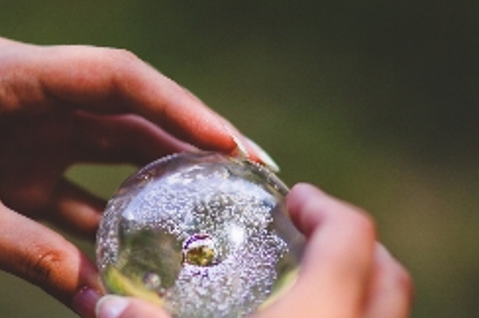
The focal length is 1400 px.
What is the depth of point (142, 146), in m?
0.544
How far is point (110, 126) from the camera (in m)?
0.542
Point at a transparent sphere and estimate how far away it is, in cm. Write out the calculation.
Pixel: (199, 238)
Opposite edges: (99, 234), (303, 242)
Apparent size = sqrt((303 - 99)^2 + (242 - 234)^2) = 204 px
Actual size ≈ 6.3 cm
Distance = focal length * actual size / apparent size = 1400 * 6.3 / 204 = 43.2 cm
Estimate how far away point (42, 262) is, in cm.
47.1
